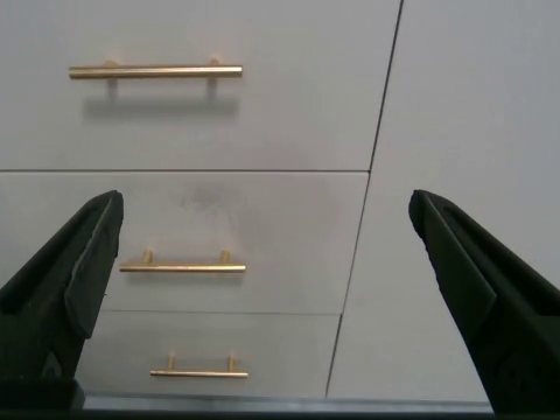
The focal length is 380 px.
Is point <369, 226> more than 30 inches from where the picture was taken? True or false?
=> False
Report the depth value at point <111, 335>.
=> 23.8 inches
For this photo, is point <245, 25> or point <295, 247> closer to the camera?
=> Point <245, 25>
Work out how far point <180, 22> is from the camera's viewpoint.
=> 12.9 inches
Can you tell how far point <356, 363> is from the camera?
=> 27.2 inches
Work out how far point <243, 68> is from the camera's viewpoint.
=> 14.1 inches
